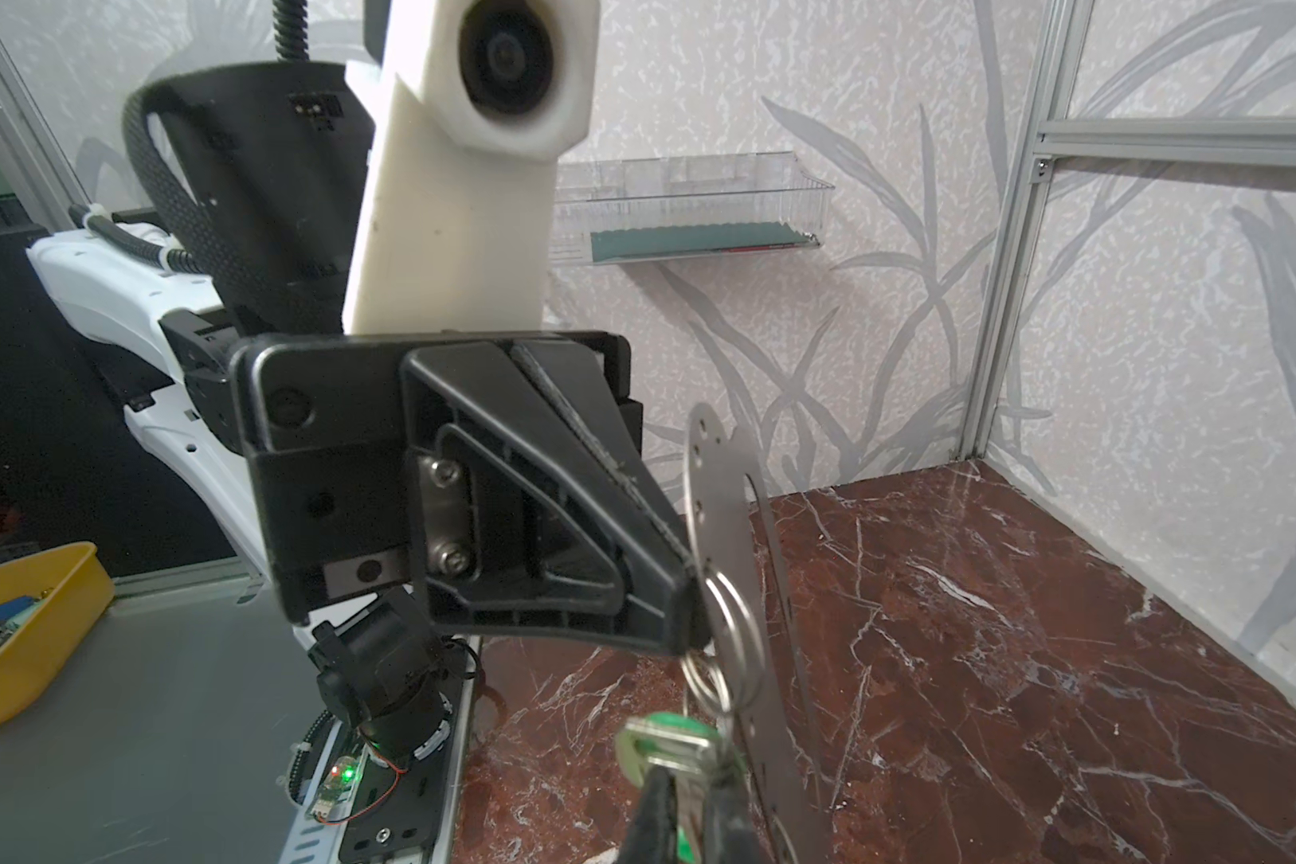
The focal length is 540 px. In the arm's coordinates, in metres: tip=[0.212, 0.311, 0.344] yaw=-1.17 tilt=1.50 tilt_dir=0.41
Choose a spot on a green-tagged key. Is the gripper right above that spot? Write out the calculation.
Green-tagged key: pixel (664, 745)
Going straight down, the gripper lands at: (675, 789)
Gap right in the image ≈ -0.001 m
Gap up in the image ≈ 0.001 m
Image right, in the arm's axes = (cos(yaw), sin(yaw)) = (cos(-1.17), sin(-1.17)) = (0.390, -0.921)
Image up, in the arm's axes = (-sin(yaw), cos(yaw)) = (0.921, 0.390)
Move = gap right × image right + gap up × image up = -0.001 × (0.390, -0.921) + 0.001 × (0.921, 0.390) = (0.001, 0.001) m
Target = tip + move = (0.212, 0.311) + (0.001, 0.001) = (0.213, 0.312) m
Length of the move = √(0.001² + 0.001²) = 0.001 m
Lined up (within 0.02 m)? 0.001 < 0.02, so yes
